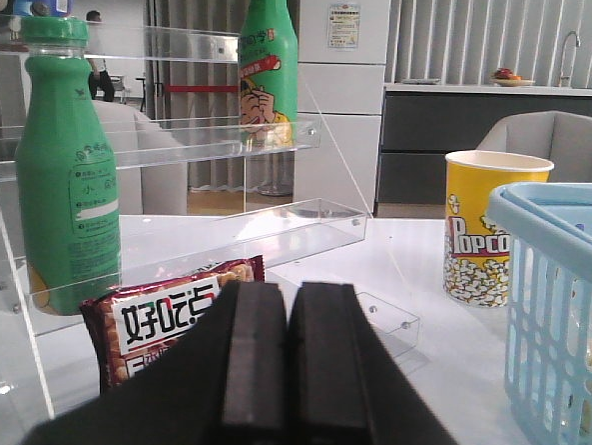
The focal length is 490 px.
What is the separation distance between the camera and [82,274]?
0.35m

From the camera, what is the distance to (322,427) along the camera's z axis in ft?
0.23

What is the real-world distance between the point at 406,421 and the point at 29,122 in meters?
0.34

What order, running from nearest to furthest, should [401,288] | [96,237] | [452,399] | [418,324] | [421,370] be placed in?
[96,237] → [452,399] → [421,370] → [418,324] → [401,288]

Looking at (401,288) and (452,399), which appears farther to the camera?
(401,288)

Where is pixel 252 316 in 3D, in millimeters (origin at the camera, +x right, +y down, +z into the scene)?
(-9, 19, 99)

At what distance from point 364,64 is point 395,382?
11.246 feet

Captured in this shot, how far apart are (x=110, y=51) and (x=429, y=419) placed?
488 millimetres

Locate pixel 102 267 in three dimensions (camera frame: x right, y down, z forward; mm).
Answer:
(-142, 33, 361)

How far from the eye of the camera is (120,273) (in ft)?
1.19

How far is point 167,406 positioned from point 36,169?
1.009 feet

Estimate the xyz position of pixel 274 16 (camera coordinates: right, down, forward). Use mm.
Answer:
(-23, -212, 499)

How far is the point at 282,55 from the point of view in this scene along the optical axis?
50.7 cm

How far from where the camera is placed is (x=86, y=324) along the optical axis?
328 mm

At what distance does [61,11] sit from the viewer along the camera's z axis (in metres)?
0.44

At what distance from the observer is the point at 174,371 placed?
0.253 feet

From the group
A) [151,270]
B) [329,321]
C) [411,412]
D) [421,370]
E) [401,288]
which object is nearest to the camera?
[411,412]

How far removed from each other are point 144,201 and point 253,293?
1.60 m

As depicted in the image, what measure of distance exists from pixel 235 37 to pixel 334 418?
542mm

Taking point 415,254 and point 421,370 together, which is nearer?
point 421,370

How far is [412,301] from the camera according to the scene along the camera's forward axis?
2.044 feet

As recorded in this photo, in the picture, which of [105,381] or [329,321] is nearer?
[329,321]

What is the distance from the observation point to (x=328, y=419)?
0.07 metres
